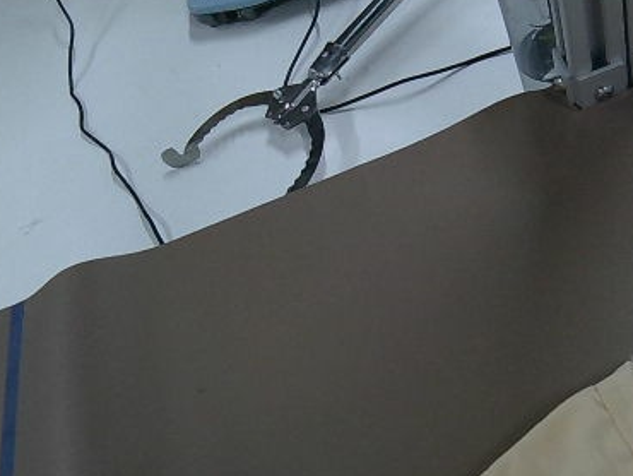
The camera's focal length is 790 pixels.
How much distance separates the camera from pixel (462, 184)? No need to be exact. 45 cm
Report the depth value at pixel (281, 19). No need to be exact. 80 cm
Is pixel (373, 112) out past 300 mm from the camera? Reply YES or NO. YES
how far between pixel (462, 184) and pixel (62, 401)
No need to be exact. 26 cm
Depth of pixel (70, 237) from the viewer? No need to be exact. 72 cm
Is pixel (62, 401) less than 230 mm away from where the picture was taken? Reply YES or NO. NO
